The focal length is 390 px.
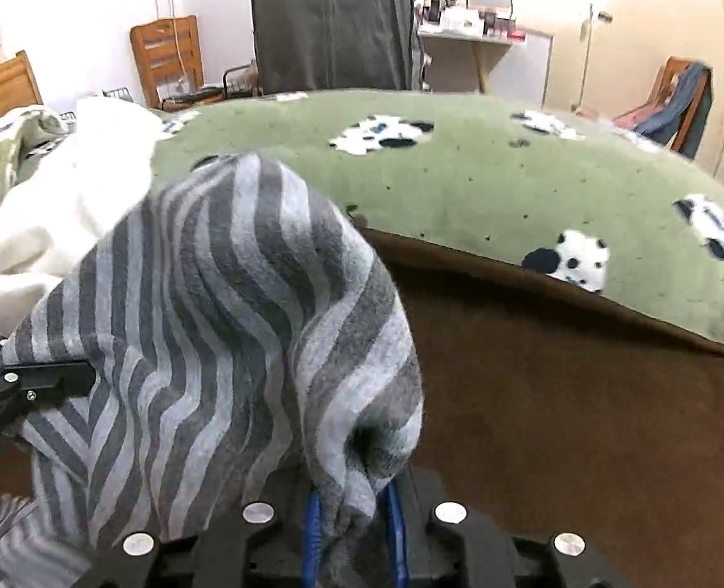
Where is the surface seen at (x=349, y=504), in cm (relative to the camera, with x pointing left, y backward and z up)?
(0.3, -8.4, -5.0)

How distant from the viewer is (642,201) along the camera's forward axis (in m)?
0.342

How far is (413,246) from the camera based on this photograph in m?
0.370

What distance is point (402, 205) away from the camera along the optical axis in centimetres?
37.0

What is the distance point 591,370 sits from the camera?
1.068 ft

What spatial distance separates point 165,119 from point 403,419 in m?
0.636

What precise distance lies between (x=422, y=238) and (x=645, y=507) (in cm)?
31.3

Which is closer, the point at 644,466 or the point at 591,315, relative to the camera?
the point at 644,466

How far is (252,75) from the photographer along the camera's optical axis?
5.027ft

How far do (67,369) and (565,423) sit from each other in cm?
35.4

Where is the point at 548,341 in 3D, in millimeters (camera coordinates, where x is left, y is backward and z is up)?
(-185, -355, -43)

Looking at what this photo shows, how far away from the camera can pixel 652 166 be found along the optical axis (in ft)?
1.268

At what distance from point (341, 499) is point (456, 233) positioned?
12.17 inches

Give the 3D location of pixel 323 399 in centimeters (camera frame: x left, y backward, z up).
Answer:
(1.0, -9.8, -2.7)

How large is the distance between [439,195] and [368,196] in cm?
6.9

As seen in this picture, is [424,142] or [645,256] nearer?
[645,256]

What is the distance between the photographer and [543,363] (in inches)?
13.20

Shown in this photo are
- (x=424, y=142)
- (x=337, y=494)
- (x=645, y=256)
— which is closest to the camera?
(x=337, y=494)

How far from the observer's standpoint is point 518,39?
1095mm

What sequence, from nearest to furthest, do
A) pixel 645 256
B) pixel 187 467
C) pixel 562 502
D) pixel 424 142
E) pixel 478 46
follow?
1. pixel 187 467
2. pixel 562 502
3. pixel 645 256
4. pixel 424 142
5. pixel 478 46

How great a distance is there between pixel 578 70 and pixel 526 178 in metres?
1.511

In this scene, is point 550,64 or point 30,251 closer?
point 30,251

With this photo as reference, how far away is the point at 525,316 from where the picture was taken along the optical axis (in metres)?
0.380
